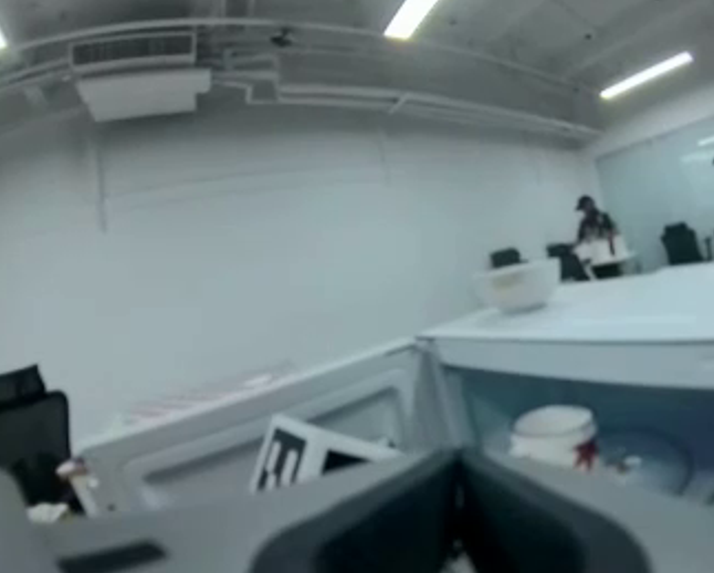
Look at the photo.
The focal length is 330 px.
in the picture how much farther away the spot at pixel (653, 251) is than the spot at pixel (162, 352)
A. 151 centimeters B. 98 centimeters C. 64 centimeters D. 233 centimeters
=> B
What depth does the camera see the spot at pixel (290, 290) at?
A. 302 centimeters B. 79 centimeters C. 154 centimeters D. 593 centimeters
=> A
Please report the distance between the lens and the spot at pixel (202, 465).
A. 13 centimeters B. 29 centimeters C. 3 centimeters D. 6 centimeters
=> B
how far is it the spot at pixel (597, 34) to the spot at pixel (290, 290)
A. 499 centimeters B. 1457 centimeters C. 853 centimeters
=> A
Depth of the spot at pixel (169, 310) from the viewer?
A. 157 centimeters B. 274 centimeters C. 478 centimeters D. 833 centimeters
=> B
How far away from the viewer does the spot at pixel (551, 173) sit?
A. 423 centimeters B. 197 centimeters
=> A
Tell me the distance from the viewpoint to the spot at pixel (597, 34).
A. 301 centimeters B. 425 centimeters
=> A
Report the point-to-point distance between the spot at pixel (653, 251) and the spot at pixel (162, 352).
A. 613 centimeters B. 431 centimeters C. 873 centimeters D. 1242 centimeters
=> A
